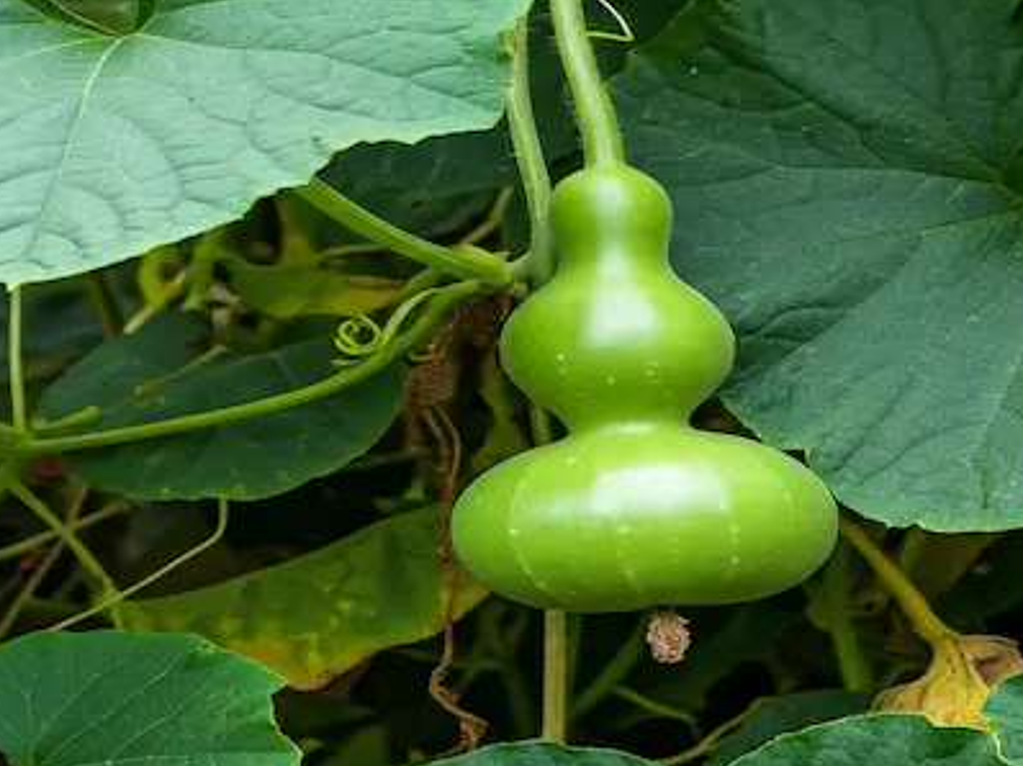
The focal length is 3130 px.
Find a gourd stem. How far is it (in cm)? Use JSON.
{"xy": [284, 399], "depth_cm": 87.7}
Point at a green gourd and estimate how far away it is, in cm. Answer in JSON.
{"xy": [633, 435], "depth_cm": 73.5}
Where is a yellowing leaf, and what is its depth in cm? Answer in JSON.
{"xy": [322, 602], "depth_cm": 94.1}
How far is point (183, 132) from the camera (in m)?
0.711
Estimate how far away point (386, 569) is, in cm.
94.2
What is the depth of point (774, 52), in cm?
83.9
